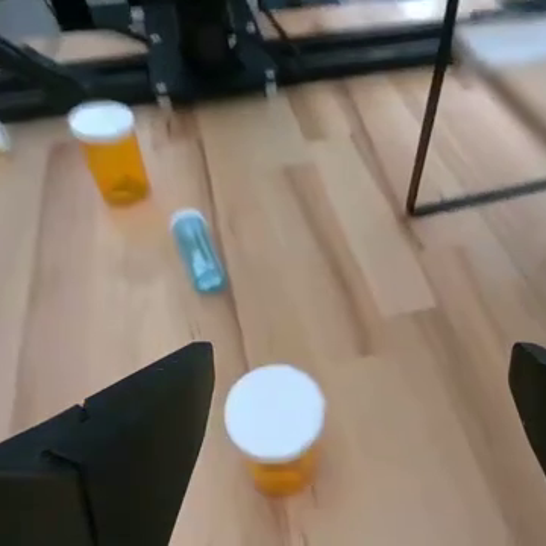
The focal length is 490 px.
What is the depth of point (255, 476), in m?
0.246
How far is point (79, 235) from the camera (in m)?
0.378
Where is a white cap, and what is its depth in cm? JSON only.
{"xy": [275, 401], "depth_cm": 22.1}
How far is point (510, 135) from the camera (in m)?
0.472
